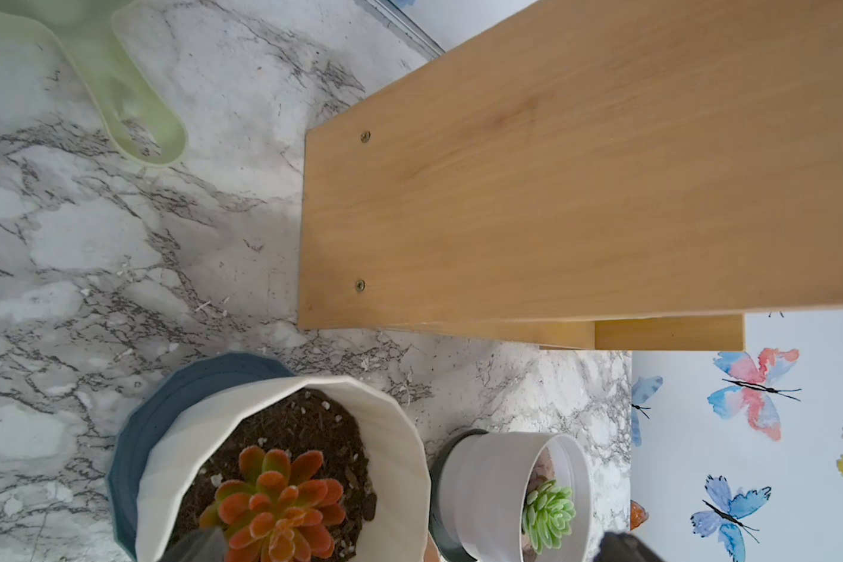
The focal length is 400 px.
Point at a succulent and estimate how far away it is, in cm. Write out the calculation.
Pixel: (271, 512)
Opposite edges: (220, 486), (329, 556)
Size in the image = √((329 - 220)² + (556 - 486)²) = 130 px
Physical size ≈ 6.4 cm
Depth = focal length × physical size / size in the image = 400 × 6.4 / 130 = 19.7 cm
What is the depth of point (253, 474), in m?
0.20
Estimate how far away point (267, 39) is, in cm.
30.5
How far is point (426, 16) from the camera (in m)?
0.44
